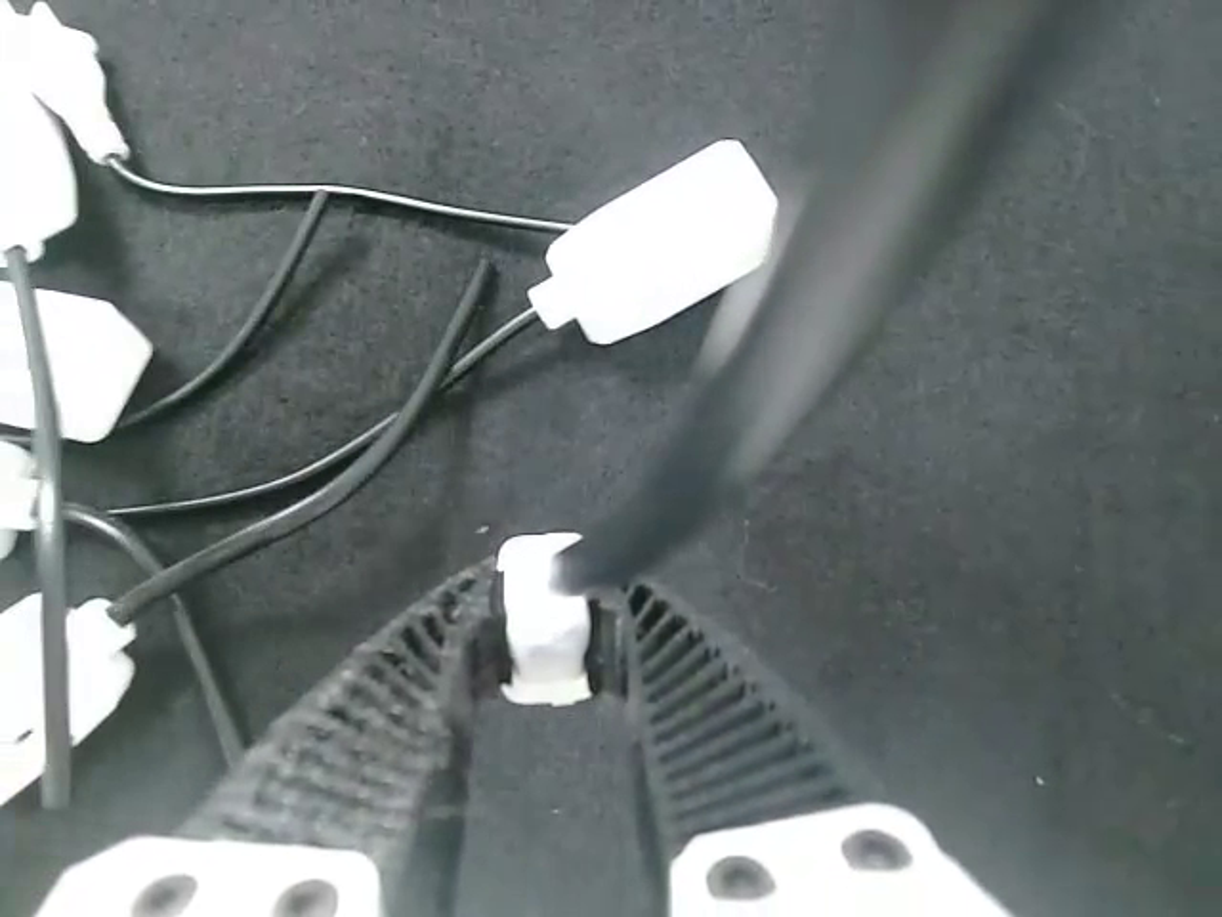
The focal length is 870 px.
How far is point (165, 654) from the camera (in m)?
0.20
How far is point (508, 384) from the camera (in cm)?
20.3
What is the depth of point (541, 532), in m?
0.20
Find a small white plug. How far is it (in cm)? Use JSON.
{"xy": [545, 621], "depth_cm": 11.9}
